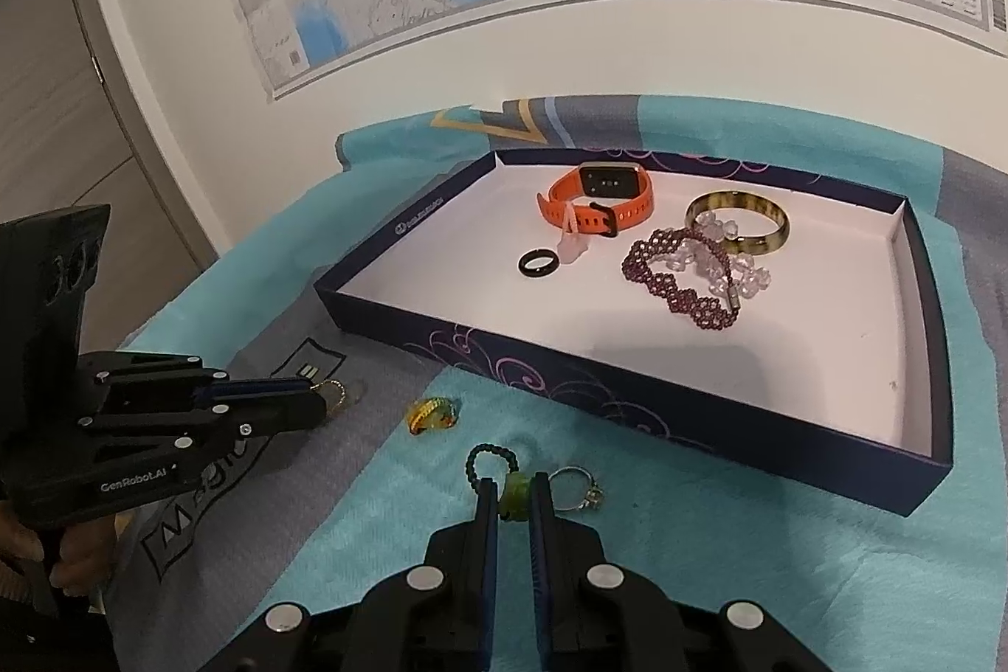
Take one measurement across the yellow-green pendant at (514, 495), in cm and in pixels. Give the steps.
Actual size: about 1.6 cm
Edge pixels: (513, 521), (515, 471)
Size in pixels = sqrt((515 - 513)^2 + (521 - 471)^2) = 50 px
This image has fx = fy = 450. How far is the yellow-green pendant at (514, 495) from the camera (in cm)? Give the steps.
Depth = focal length * actual size / size in pixels = 450 * 1.6 / 50 = 14.4 cm
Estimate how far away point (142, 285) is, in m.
1.004
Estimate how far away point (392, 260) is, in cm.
27.0
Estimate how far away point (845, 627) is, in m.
0.088
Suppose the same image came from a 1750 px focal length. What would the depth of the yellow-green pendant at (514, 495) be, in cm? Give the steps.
Depth = focal length * actual size / size in pixels = 1750 * 1.6 / 50 = 56.0 cm
